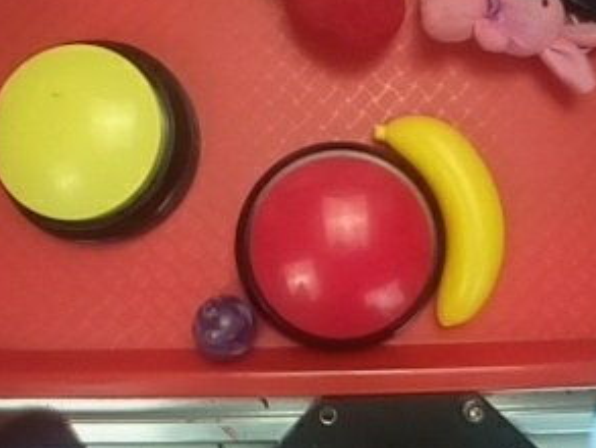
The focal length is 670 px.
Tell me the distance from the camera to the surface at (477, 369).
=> Relative to the camera, the surface at (477, 369) sits at a depth of 10.8 inches.
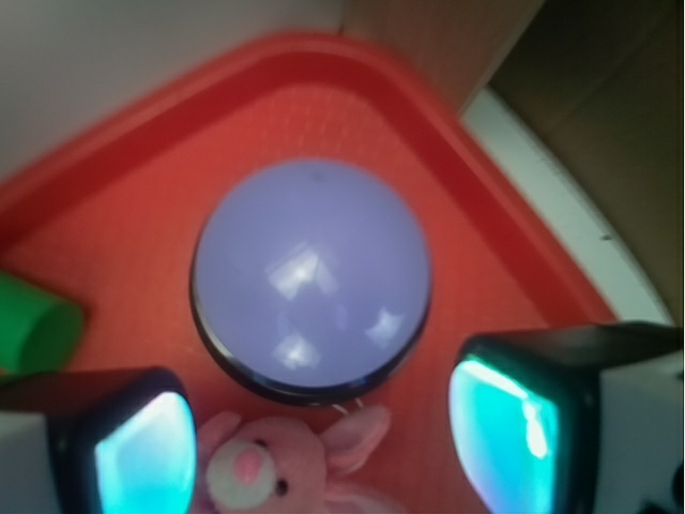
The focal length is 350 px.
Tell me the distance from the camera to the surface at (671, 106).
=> Relative to the camera, the surface at (671, 106) sits at a depth of 4.3 inches.
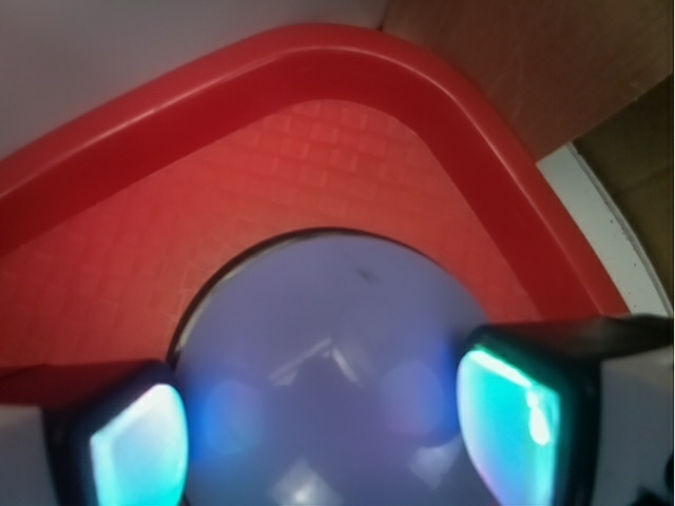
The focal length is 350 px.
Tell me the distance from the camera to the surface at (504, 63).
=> Relative to the camera, the surface at (504, 63) sits at a depth of 3.7 inches.
